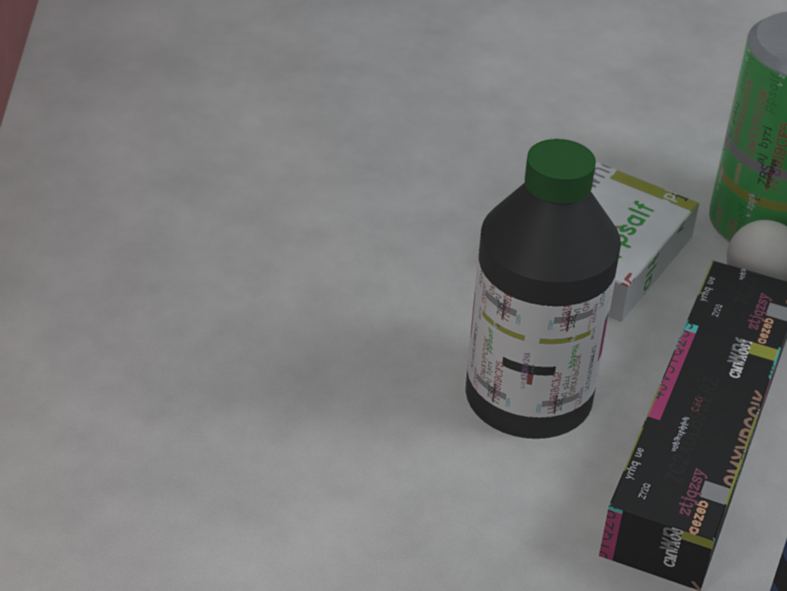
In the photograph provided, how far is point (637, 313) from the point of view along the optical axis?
2.651 ft

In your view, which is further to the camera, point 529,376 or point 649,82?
point 649,82

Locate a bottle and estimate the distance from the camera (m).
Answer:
(542, 298), 0.678 m

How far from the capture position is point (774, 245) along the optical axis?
0.797 metres

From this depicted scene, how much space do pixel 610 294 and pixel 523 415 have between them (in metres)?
0.074

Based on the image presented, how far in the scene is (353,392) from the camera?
75.5 centimetres

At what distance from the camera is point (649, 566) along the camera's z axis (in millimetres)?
673

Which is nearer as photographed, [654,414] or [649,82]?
[654,414]

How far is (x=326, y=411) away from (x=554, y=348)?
12.0 centimetres

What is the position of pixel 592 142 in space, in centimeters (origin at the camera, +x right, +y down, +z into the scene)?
(12.0, -9.2, 92.4)

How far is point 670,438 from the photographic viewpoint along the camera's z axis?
0.691 m

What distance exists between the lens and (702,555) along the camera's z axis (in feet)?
2.151

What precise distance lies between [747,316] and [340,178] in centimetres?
25.6

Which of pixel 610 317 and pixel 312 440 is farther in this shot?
pixel 610 317

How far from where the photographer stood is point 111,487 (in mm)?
703

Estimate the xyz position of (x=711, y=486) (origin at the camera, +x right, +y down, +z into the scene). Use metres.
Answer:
(0.139, 0.084, 0.670)

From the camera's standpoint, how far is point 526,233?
2.204 ft

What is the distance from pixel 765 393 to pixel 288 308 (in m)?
0.246
